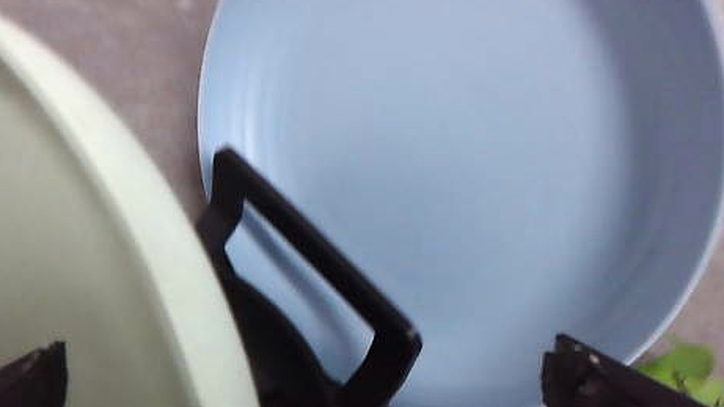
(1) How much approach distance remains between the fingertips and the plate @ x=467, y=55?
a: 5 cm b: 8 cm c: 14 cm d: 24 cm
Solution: c: 14 cm
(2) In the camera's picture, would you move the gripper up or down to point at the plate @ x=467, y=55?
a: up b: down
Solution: a: up
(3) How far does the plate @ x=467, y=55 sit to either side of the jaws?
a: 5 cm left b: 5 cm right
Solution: b: 5 cm right
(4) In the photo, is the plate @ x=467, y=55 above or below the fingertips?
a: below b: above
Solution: b: above
